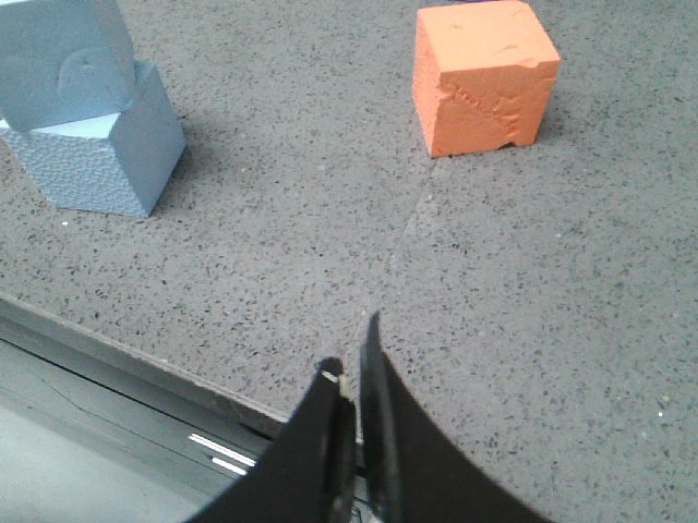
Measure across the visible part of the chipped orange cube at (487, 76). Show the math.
Real size ≈ 8.7 cm
Opposite edges: (412, 84), (557, 69)
Size in pixels = sqrt((557 - 412)^2 + (84 - 69)^2) = 146 px
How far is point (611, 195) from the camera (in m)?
0.297
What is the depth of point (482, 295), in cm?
26.4
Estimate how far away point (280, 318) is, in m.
0.261
